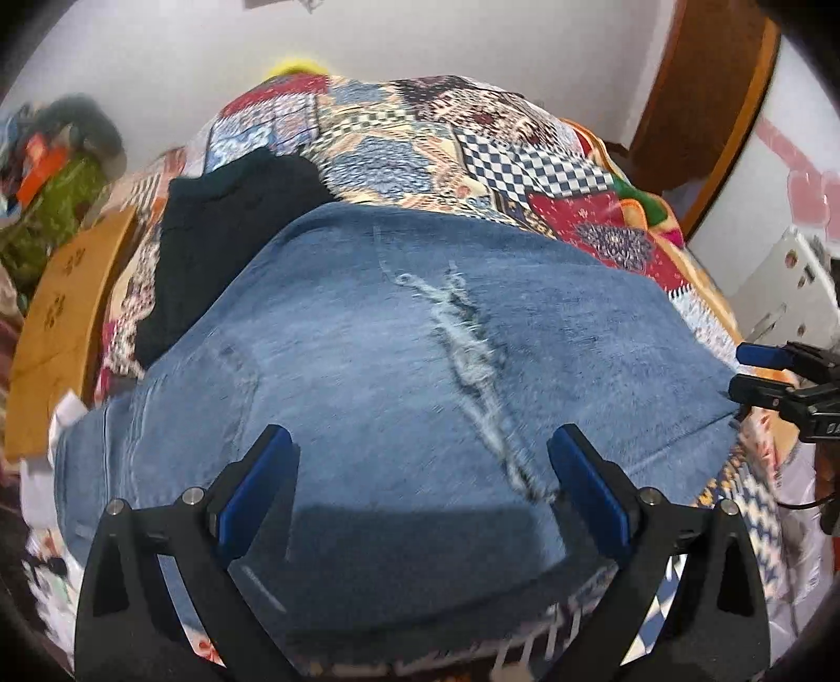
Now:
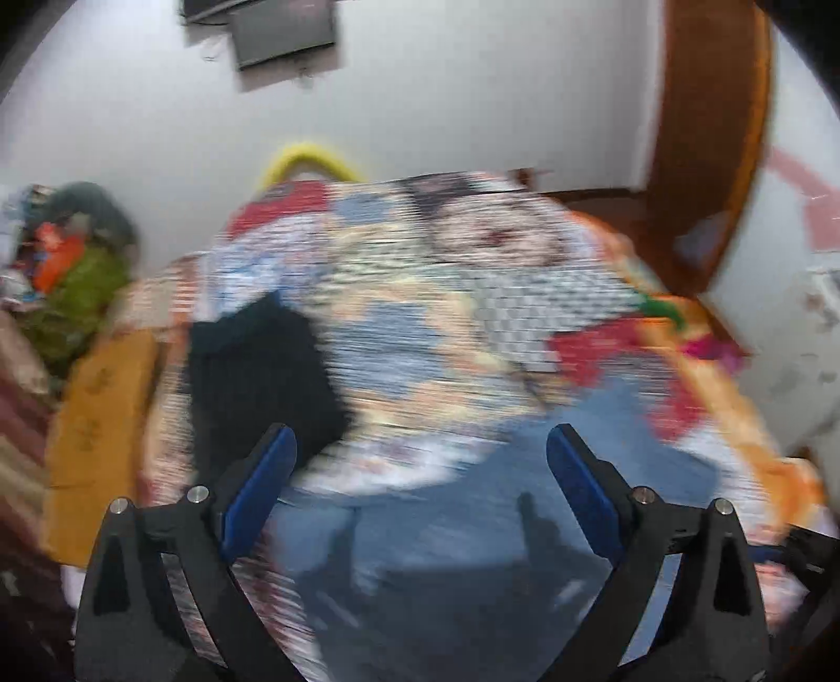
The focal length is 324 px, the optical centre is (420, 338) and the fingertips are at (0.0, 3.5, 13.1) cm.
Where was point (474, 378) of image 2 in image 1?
[460, 195]
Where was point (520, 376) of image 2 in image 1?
[501, 201]
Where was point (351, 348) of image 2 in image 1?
[346, 166]
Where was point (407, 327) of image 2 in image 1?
[400, 154]
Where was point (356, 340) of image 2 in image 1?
[351, 161]
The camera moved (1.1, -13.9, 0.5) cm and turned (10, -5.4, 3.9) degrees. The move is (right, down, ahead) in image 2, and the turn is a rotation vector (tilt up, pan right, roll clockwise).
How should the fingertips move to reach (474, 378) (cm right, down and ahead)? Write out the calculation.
Match in image 1: (460, 195)
Lens distortion: too large to triangulate
Estimated depth ≈ 33.2 cm
Right of the camera ≈ 5.7 cm
Down from the camera ≈ 4.1 cm
From the fingertips = (right, down, depth) - fingertips = (5.7, 4.1, 33.2) - (0.0, 3.5, 13.1) = (5.7, 0.6, 20.1) cm
Between the fingers? no
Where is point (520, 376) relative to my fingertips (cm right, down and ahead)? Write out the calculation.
Match in image 1: (501, 201)
Lens distortion: too large to triangulate
Estimated depth ≈ 33.5 cm
Right of the camera ≈ 10.7 cm
Down from the camera ≈ 4.0 cm
From the fingertips = (right, down, depth) - fingertips = (10.7, 4.0, 33.5) - (0.0, 3.5, 13.1) = (10.7, 0.5, 20.4) cm
Between the fingers? no
